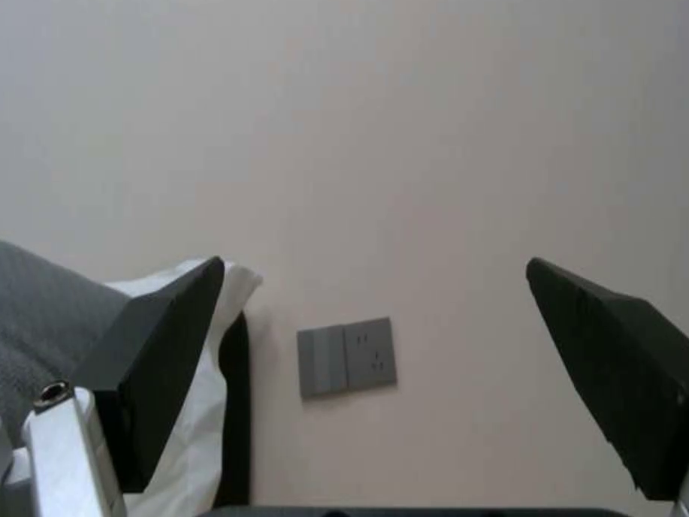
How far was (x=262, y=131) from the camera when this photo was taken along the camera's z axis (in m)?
0.795

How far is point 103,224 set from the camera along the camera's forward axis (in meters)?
0.782

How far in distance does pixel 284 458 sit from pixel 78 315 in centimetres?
36.4

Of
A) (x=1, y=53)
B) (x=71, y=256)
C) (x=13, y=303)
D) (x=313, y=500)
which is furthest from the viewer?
(x=1, y=53)

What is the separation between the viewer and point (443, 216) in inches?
28.04

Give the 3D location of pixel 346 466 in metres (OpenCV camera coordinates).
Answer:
(0.002, 0.264, 0.623)

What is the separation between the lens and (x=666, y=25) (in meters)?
0.753

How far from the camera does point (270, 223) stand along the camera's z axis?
74.5cm

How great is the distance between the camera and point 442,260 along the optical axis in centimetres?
69.3

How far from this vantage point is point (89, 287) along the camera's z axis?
468 mm

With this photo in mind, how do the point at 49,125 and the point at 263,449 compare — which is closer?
the point at 263,449

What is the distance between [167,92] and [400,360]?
27.03 inches

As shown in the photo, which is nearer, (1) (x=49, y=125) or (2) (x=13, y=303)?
(2) (x=13, y=303)

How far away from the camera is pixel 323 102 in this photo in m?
0.796

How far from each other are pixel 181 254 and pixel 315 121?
13.74 inches

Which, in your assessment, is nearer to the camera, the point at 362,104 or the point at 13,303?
the point at 13,303

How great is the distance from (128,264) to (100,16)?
0.519 meters

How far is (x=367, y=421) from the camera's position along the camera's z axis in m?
0.637

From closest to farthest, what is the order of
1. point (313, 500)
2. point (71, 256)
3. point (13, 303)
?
point (13, 303) → point (313, 500) → point (71, 256)

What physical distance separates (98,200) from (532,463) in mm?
935

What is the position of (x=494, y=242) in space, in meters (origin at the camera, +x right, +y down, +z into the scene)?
(0.281, -0.023, 0.692)

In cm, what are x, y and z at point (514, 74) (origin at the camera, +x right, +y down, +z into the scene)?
(35.3, -28.8, 76.7)

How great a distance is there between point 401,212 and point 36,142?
2.815 feet
